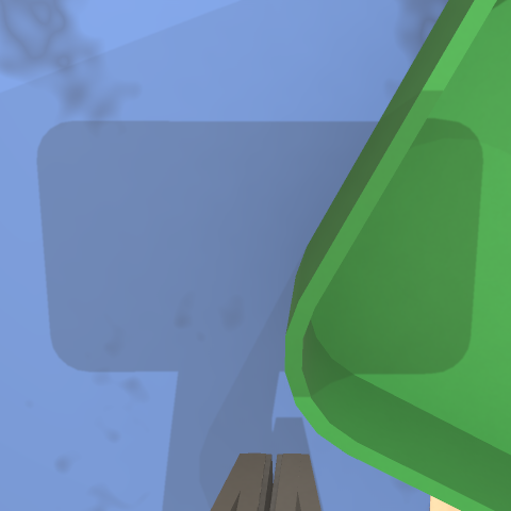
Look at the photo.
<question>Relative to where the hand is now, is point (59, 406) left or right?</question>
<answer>left</answer>
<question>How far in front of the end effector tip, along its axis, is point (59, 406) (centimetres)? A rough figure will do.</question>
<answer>2 centimetres</answer>
